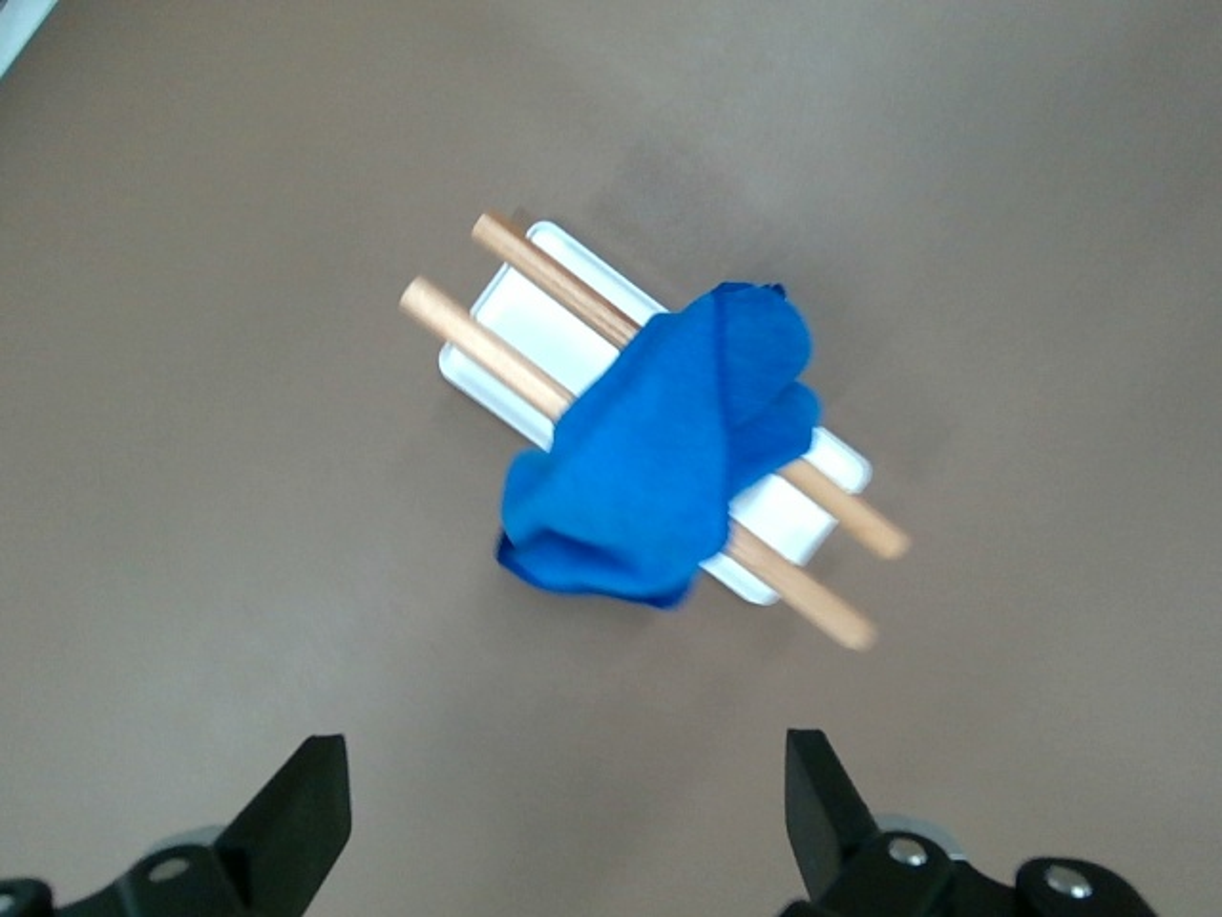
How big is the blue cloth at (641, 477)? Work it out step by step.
Physical size ≈ 18.5 cm
Edge pixels: (548, 589), (787, 304)
Apparent size = sqrt((787 - 548)^2 + (589 - 304)^2) = 372 px
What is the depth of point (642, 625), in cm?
44.8
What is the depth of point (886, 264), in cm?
42.4
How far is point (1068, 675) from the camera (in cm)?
44.8
